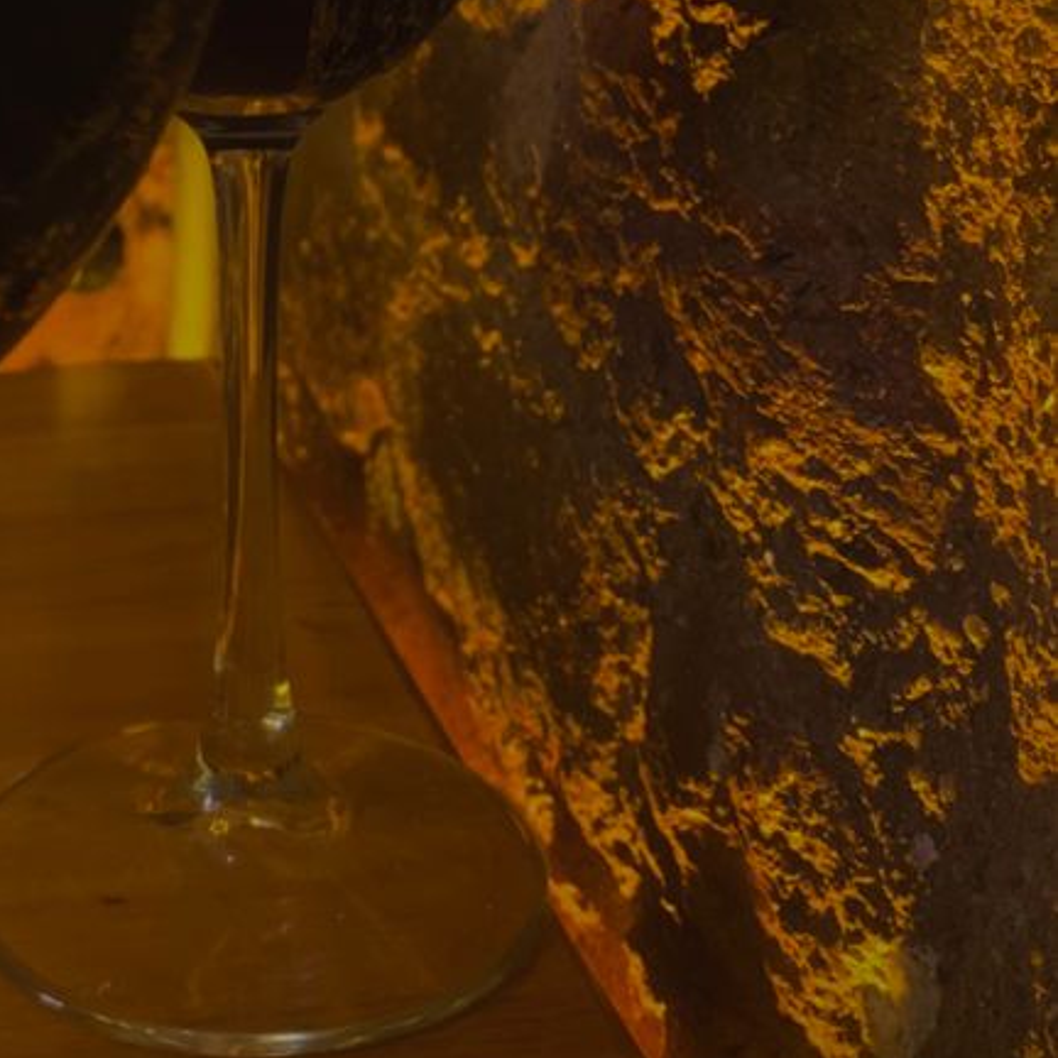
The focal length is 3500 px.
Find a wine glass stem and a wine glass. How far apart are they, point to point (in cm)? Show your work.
Wine glass stem: pixel (253, 471), depth ≈ 45.1 cm
Wine glass: pixel (312, 15), depth ≈ 41.3 cm
Difference across the image ≈ 5.9 cm
Depth difference = 45.1 - 41.3 = 3.8 cm
Distance = sqrt(difference across the image^2 + depth difference^2) = sqrt(5.9^2 + 3.8^2) = 7.0 cm
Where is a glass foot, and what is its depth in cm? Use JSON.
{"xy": [253, 890], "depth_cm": 43.4}
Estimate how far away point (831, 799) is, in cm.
38.7
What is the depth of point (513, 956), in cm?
41.6
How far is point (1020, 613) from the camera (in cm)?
34.8
